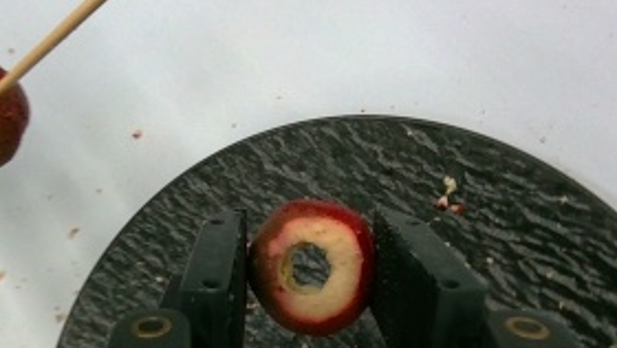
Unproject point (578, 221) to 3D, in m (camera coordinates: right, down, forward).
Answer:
(0.084, 0.015, 0.156)

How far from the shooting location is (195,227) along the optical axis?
179 mm

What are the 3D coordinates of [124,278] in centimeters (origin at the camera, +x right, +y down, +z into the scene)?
(-6.9, 3.9, 17.3)

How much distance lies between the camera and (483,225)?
165mm

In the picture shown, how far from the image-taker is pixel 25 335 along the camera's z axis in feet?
0.63

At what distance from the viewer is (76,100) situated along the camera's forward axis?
239 millimetres

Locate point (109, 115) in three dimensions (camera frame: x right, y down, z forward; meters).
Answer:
(-0.098, -0.029, 0.231)

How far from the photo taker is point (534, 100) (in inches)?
7.74

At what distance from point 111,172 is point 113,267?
2.33 inches

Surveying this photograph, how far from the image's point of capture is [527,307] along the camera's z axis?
154 millimetres

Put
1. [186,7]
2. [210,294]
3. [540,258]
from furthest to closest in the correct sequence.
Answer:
[186,7] > [540,258] > [210,294]

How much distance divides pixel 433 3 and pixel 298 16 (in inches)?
2.41

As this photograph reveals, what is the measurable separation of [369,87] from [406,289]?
0.468 feet

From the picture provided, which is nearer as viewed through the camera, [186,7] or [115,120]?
[115,120]

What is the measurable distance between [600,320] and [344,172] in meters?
0.09

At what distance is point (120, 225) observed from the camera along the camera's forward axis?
205 millimetres

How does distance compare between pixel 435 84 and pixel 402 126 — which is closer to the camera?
pixel 402 126

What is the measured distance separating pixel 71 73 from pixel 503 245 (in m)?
0.22

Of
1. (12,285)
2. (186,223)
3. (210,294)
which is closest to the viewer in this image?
(210,294)

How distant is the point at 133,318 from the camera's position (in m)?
0.07

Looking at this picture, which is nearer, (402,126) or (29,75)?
(402,126)

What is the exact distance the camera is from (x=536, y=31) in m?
0.21

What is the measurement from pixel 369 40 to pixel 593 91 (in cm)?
9.1
